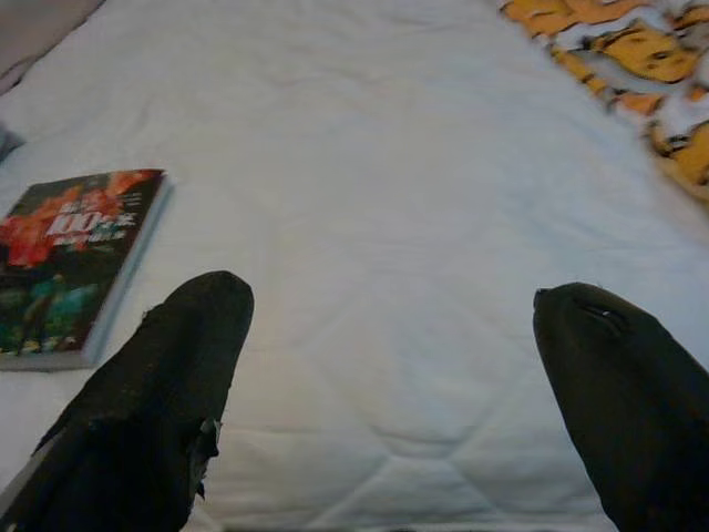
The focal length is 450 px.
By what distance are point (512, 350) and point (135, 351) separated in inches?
10.94

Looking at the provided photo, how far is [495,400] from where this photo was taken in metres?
0.294

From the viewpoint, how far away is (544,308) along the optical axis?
96mm

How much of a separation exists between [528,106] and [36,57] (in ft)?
2.585

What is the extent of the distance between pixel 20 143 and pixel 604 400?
66.0 cm

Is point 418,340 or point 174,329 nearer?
point 174,329

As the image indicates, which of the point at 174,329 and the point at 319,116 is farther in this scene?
the point at 319,116

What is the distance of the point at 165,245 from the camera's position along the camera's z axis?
391 millimetres

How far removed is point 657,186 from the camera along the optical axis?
38.8 cm

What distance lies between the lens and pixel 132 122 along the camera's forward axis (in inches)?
21.98

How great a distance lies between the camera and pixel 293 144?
19.38 inches

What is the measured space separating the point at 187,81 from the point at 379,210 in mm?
408

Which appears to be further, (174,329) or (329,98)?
(329,98)

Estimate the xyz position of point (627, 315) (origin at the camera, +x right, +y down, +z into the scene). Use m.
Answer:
(0.046, 0.008, 0.078)

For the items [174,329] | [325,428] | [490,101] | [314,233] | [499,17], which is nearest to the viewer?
[174,329]

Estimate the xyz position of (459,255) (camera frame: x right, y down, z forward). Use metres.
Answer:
(0.080, -0.011, 0.358)

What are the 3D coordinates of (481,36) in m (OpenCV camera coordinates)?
(0.179, -0.336, 0.652)

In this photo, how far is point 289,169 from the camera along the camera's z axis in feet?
1.512

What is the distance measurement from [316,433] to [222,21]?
785 millimetres

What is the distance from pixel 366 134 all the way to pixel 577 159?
0.213 m

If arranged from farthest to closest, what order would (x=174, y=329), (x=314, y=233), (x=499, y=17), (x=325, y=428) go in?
1. (x=499, y=17)
2. (x=314, y=233)
3. (x=325, y=428)
4. (x=174, y=329)

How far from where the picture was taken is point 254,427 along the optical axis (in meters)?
0.297

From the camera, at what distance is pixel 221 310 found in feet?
0.283
